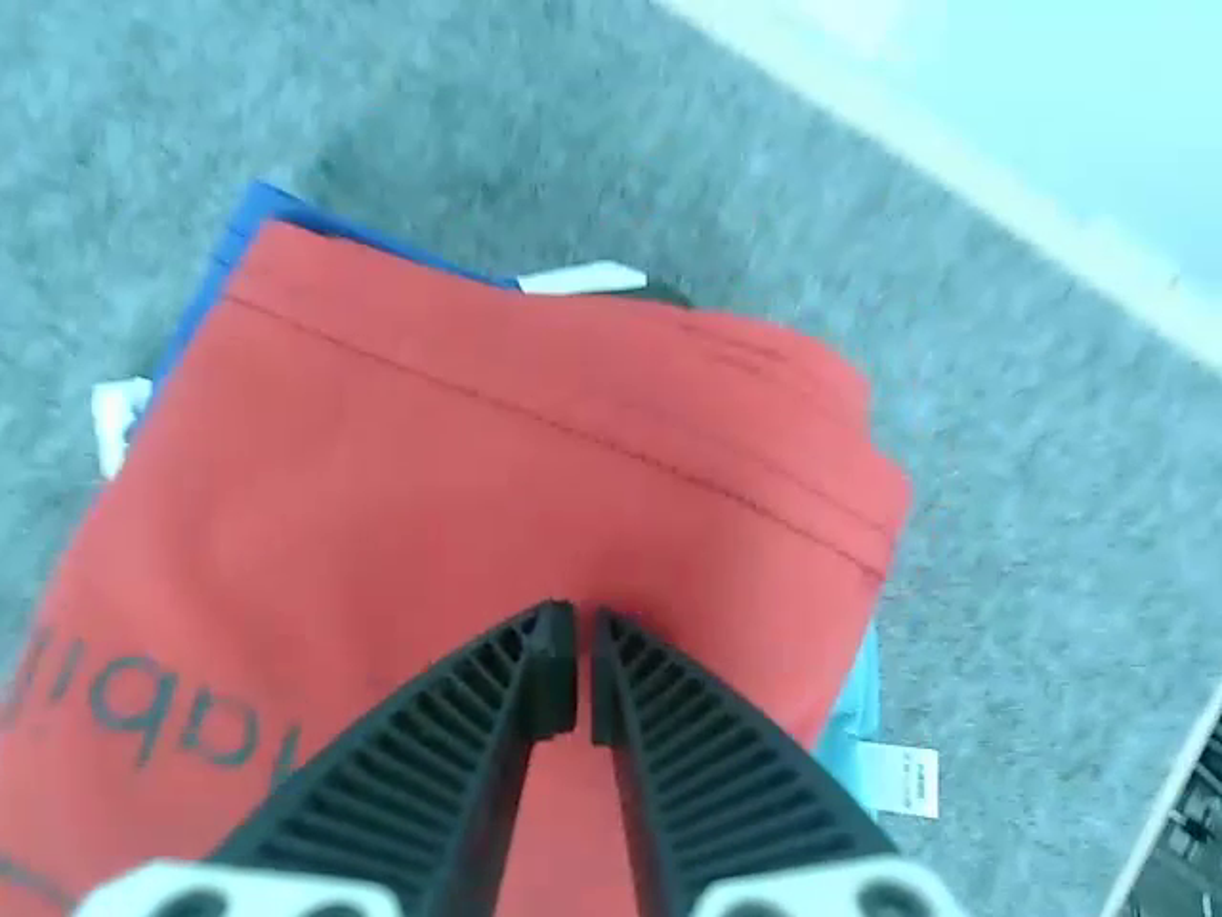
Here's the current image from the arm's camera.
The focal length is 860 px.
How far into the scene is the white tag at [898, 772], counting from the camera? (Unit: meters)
0.188 m
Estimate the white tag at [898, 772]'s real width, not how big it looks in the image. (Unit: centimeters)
1.7 cm
